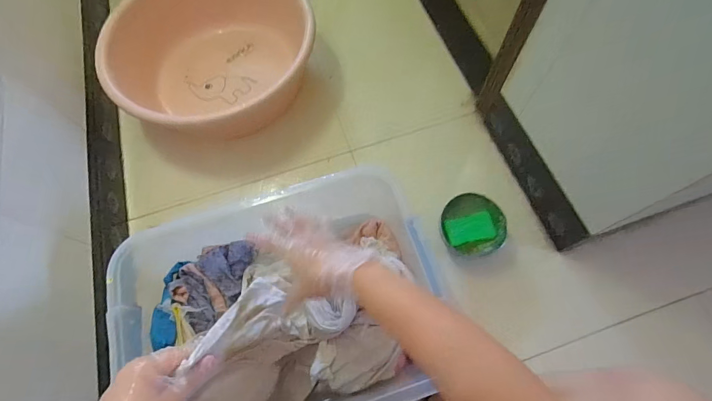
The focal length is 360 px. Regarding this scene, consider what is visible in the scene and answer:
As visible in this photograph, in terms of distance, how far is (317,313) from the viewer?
53.4 centimetres

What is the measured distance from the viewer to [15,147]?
23.24 inches

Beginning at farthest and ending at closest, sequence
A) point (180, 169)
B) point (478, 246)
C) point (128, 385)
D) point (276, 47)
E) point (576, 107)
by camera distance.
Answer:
point (276, 47), point (180, 169), point (478, 246), point (576, 107), point (128, 385)

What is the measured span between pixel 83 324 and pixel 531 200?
0.970 meters

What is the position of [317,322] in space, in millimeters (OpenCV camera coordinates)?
(-57, 179, 527)

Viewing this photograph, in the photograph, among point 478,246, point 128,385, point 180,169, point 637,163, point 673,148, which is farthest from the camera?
point 180,169

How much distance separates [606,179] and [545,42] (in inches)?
10.89

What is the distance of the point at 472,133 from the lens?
970 mm

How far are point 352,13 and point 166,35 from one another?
1.813 feet

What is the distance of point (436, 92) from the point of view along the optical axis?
1.043 metres

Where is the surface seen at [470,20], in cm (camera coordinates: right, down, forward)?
(34.2, -53.8, 106.8)

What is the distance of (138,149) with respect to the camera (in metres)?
0.927

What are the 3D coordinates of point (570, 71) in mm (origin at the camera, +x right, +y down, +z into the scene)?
(386, -232, 643)

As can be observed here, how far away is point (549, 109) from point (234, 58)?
0.860 m

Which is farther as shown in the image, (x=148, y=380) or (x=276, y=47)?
(x=276, y=47)

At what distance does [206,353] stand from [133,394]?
6.8cm

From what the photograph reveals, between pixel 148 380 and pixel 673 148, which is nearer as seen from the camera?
pixel 148 380

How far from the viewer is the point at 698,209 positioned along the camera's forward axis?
0.697 meters

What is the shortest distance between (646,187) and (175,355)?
0.717 metres

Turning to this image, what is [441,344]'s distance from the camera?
0.333 meters

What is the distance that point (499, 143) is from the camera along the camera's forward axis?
0.900 metres

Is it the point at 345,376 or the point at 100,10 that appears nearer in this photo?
the point at 345,376

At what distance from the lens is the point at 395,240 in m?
0.643
